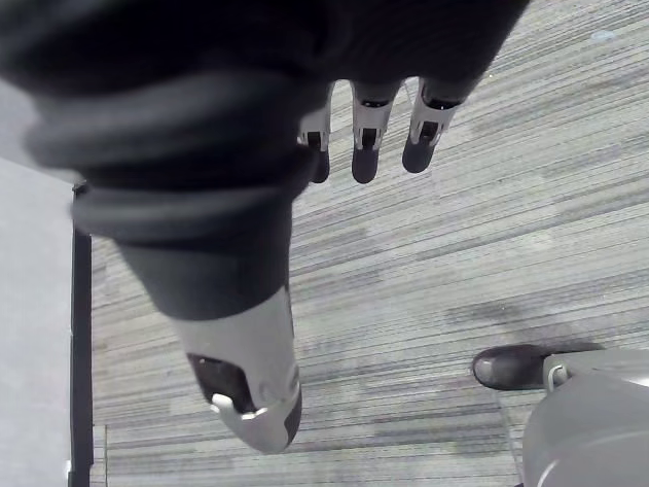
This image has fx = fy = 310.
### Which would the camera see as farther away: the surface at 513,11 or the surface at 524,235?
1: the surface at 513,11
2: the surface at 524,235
2

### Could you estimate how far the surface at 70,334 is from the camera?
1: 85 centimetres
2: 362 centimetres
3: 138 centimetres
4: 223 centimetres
1

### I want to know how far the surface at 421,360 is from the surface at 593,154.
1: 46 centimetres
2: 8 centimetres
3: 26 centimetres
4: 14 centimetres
1

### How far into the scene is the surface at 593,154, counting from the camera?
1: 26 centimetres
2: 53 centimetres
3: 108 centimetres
2

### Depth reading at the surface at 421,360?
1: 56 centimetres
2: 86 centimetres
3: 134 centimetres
1

